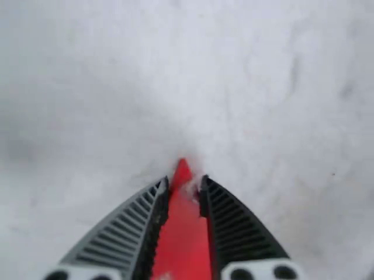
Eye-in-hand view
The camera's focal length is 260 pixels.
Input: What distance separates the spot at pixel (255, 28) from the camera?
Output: Roughly 10.0 centimetres.
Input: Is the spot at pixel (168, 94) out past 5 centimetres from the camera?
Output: Yes.
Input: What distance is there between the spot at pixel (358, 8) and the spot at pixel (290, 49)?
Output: Roughly 2.7 centimetres.
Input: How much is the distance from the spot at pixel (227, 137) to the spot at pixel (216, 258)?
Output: Roughly 5.4 centimetres.
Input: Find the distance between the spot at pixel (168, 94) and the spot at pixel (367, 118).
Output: Roughly 8.7 centimetres.
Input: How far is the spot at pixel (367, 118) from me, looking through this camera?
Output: Roughly 11.5 centimetres.
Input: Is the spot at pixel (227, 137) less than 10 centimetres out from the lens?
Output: No.
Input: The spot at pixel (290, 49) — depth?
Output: Roughly 10.3 centimetres.
